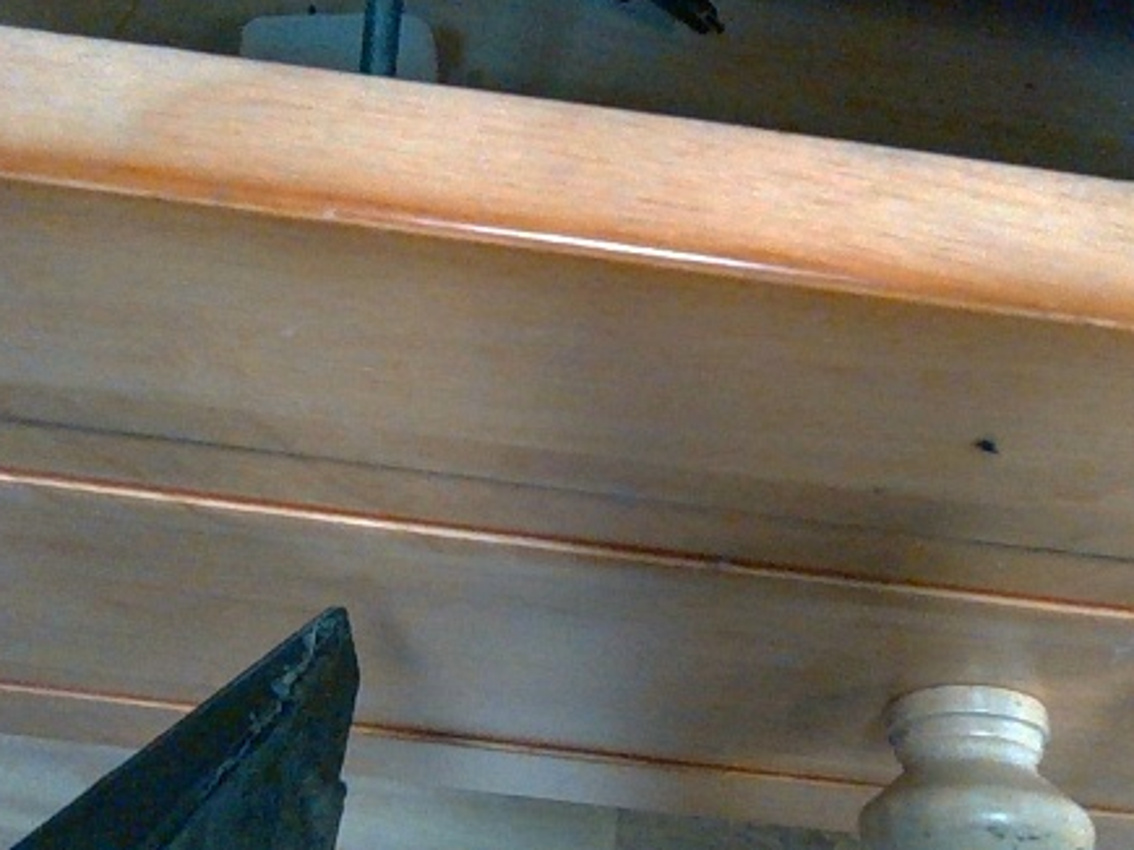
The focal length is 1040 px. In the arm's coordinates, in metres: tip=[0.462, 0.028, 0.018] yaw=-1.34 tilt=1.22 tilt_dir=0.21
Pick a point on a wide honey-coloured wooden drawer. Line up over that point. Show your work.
Wide honey-coloured wooden drawer: at (629, 285)
Spot straight below the gripper: (760, 633)
Gap right in the image ~ -0.014 m
Gap up in the image ~ 0.000 m
Image right, in the arm's axes = (cos(yaw), sin(yaw)) = (cos(-1.34), sin(-1.34)) = (0.229, -0.973)
Image up, in the arm's axes = (-sin(yaw), cos(yaw)) = (0.973, 0.229)
Move = gap right * image right + gap up * image up = -0.014 * (0.229, -0.973) + 0.000 * (0.973, 0.229) = (-0.003, 0.014) m
New position = tip + move = (0.462, 0.028) + (-0.003, 0.014) = (0.459, 0.042) m
Distance to move = sqrt((-0.003)**2 + 0.014**2) = 0.014 m
Lined up to begin with (within 0.02 m)? 0.014 < 0.02, so yes
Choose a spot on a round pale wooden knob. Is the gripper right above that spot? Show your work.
Round pale wooden knob: at (978, 788)
Spot straight below the gripper: (760, 633)
Gap right in the image ~ 0.022 m
Gap up in the image ~ -0.013 m
Image right, in the arm's axes = (cos(yaw), sin(yaw)) = (cos(-1.34), sin(-1.34)) = (0.229, -0.973)
Image up, in the arm's axes = (-sin(yaw), cos(yaw)) = (0.973, 0.229)
Move = gap right * image right + gap up * image up = 0.022 * (0.229, -0.973) + (-0.013) * (0.973, 0.229) = (-0.008, -0.024) m
New position = tip + move = (0.462, 0.028) + (-0.008, -0.024) = (0.454, 0.004) m
Distance to move = sqrt((-0.008)**2 + (-0.024)**2) = 0.025 m
Lined up (within 0.02 m)? 0.025 >= 0.02, so no
